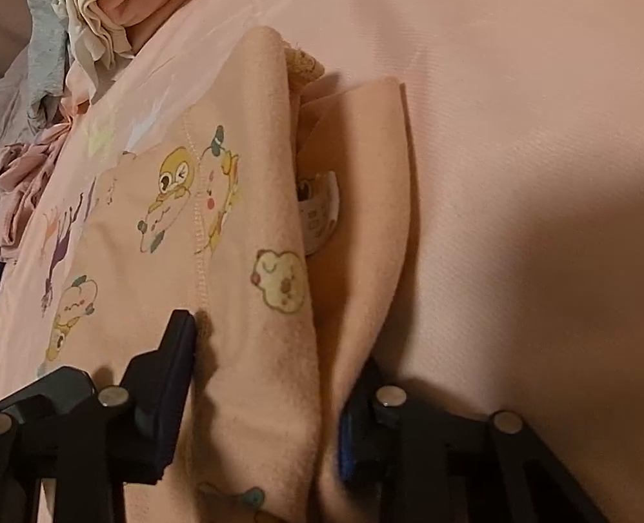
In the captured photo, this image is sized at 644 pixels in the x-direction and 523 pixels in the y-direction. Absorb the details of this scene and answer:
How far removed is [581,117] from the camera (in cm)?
7.9

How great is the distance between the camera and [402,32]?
0.410 ft

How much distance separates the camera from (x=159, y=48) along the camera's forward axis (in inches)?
11.76

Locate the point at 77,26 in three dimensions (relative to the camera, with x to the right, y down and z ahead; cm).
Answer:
(-24.2, -24.0, 29.4)

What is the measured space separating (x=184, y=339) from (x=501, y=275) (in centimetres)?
8.2

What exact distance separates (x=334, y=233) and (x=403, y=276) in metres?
0.022

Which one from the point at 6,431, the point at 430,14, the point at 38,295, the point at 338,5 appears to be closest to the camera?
the point at 6,431

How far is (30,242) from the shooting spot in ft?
1.350

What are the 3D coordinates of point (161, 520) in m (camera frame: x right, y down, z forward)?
(-0.043, 0.079, 0.092)

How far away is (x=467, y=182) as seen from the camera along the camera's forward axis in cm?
9.8

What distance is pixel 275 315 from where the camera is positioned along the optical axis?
0.086 metres

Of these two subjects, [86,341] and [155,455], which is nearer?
[155,455]

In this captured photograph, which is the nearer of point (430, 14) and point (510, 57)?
point (510, 57)

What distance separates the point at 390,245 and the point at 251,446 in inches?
2.30

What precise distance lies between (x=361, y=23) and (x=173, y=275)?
125 millimetres

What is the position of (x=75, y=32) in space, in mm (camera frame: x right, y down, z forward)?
(-250, -238, 303)

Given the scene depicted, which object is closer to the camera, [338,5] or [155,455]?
[155,455]

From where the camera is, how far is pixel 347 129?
113mm

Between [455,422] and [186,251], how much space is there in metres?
0.103

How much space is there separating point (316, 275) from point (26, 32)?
159.0 centimetres

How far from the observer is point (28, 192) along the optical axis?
46.9 cm

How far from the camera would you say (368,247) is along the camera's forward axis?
0.326 ft

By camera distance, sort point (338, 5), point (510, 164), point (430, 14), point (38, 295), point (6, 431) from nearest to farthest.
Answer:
point (6, 431) → point (510, 164) → point (430, 14) → point (338, 5) → point (38, 295)
